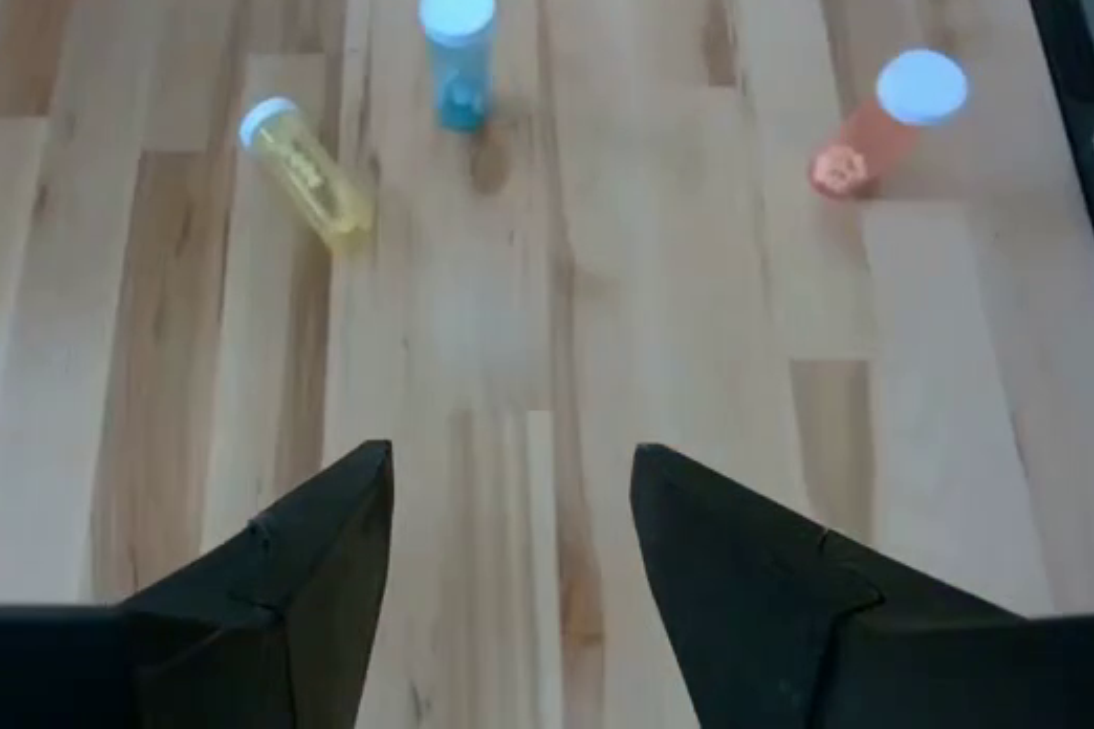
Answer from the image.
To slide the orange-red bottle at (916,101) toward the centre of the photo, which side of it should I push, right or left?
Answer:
right
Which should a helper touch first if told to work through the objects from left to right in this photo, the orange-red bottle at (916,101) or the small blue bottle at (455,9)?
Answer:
the small blue bottle
